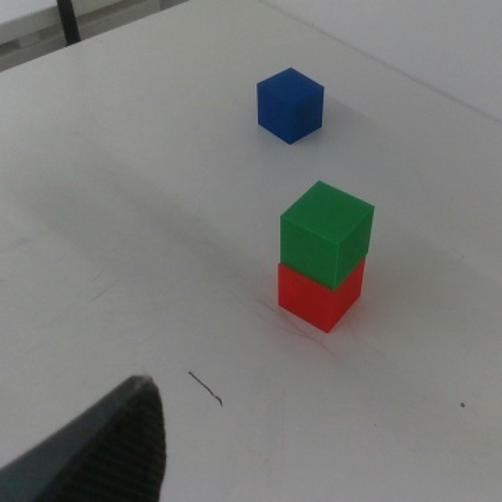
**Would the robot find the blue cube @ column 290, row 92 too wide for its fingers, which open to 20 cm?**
Nope

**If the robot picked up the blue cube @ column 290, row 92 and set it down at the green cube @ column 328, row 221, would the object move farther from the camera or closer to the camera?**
Closer

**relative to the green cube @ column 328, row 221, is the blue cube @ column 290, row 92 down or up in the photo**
Up

